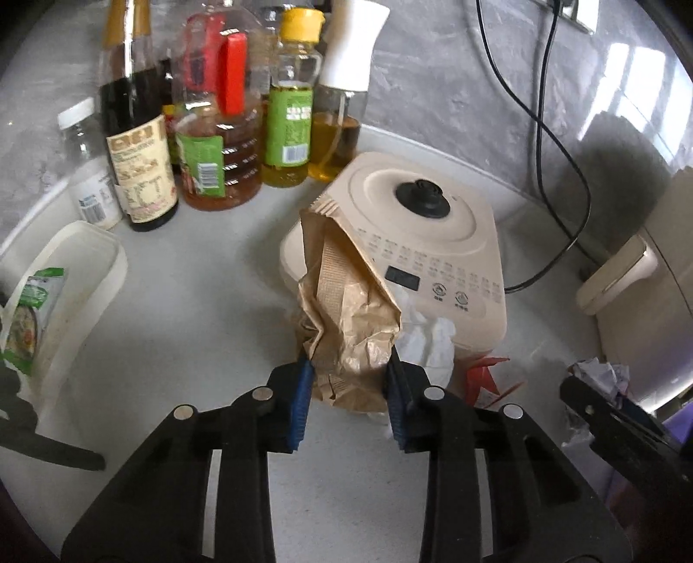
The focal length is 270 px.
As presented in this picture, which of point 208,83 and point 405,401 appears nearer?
point 405,401

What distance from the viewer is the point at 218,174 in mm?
196

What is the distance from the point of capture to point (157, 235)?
0.20 m

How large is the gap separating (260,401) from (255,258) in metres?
0.14

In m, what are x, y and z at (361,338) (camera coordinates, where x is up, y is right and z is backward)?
(-0.023, 0.006, -0.099)

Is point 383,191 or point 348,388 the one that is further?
point 383,191

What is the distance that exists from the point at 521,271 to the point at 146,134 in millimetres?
381

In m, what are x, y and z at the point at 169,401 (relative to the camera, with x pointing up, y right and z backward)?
(-0.073, -0.104, -0.119)

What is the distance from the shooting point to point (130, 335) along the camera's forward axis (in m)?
0.14

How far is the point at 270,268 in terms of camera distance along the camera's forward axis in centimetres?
19.6

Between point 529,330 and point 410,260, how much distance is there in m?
0.14

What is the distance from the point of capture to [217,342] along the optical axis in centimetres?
15.1

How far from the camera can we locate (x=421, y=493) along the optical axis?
0.11m

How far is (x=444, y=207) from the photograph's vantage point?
23.8 cm

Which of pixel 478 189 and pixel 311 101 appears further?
pixel 478 189

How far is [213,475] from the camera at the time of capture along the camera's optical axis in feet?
0.33

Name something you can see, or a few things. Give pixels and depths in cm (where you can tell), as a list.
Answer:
- small red wrapper (485, 379): 15.7 cm
- beige cooker (416, 243): 20.2 cm
- white tissue wad (427, 336): 13.1 cm
- black cord (550, 143)
- crumpled brown paper bag (347, 321): 9.7 cm
- white tray (74, 286)

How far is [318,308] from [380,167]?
0.22m
